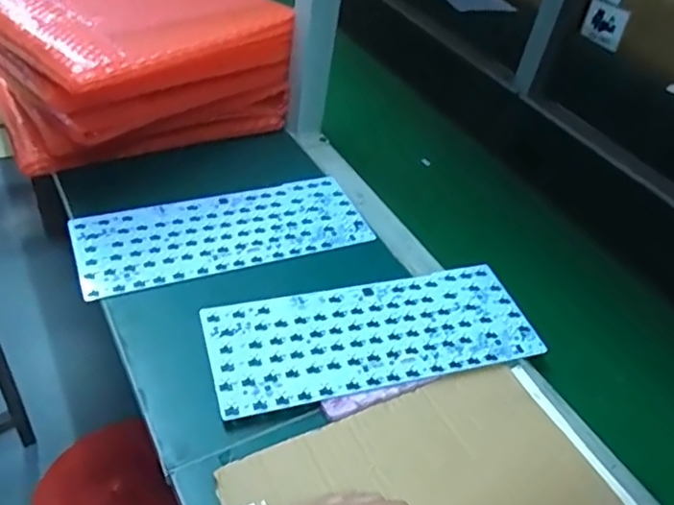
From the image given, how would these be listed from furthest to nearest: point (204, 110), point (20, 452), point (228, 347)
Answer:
point (20, 452) → point (204, 110) → point (228, 347)

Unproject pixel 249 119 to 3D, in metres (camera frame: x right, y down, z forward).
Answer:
(-0.116, -0.176, 0.788)

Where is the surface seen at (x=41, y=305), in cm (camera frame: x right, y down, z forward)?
(-74.0, 13.4, 149.3)

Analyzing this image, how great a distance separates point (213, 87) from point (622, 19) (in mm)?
1216

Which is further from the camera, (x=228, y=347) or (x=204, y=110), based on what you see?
(x=204, y=110)

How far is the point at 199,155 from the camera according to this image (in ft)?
2.901

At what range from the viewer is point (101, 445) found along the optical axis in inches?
41.64

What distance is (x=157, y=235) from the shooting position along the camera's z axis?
63.1 cm

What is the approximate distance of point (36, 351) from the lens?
4.767ft

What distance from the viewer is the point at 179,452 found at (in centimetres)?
46.0

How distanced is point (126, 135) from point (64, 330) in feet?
3.265

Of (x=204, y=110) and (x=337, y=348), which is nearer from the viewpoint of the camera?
(x=337, y=348)

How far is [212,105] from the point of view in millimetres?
729

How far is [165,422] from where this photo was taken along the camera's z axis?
474 millimetres

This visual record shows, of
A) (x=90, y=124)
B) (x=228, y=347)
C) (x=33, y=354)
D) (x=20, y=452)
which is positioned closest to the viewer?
(x=228, y=347)

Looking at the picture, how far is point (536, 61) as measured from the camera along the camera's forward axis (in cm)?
97.3

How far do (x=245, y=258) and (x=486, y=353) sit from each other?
261mm

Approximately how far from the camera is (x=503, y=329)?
584 millimetres

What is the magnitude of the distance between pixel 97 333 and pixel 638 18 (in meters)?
1.534

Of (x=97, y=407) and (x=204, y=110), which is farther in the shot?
(x=97, y=407)

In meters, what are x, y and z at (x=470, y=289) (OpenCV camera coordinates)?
(0.140, 0.039, 0.621)

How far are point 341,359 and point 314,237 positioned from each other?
0.176 metres

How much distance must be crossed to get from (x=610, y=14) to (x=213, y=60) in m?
1.226
